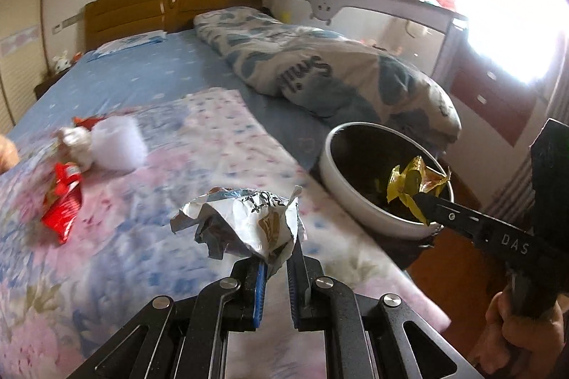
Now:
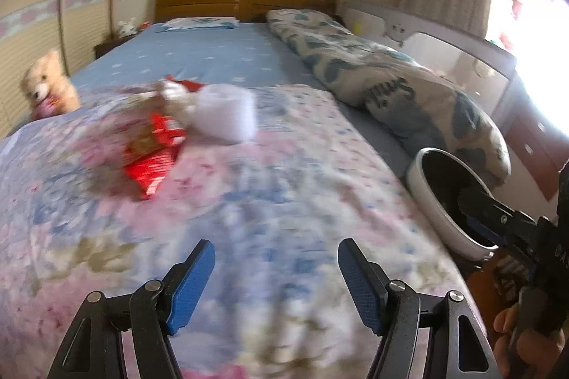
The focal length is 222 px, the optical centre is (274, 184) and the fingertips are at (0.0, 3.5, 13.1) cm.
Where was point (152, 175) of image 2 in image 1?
[64, 220]
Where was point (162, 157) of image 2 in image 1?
[69, 202]
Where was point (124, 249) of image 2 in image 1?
[53, 290]
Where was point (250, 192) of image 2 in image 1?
[139, 220]
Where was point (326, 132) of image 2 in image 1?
[222, 135]
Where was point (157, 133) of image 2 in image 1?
[59, 182]
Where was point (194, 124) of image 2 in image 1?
[96, 161]
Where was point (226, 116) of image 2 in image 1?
[115, 148]
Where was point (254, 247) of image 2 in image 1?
[141, 273]
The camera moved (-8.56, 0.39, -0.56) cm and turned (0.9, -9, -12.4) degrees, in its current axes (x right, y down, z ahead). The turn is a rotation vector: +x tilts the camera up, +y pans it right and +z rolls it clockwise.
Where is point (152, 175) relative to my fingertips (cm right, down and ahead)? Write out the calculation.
Same point in image 1: (64, 220)
Lens distortion: too large to triangulate
Depth ~ 19.6 cm
Right of the camera ~ -12.1 cm
Down from the camera ~ -1.0 cm
Offset = (right, down, depth) - fingertips = (-12.1, -1.0, 19.6) - (0.0, 3.5, 13.1) = (-12.1, -4.5, 6.5) cm
Would the fingertips close on that exact spot? no
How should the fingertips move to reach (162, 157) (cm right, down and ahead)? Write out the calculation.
Same point in image 1: (69, 202)
Lens distortion: too large to triangulate
Depth ~ 20.5 cm
Right of the camera ~ -11.5 cm
Down from the camera ~ -2.8 cm
Offset = (right, down, depth) - fingertips = (-11.5, -2.8, 20.5) - (0.0, 3.5, 13.1) = (-11.5, -6.3, 7.4) cm
Would the fingertips close on that exact spot? no
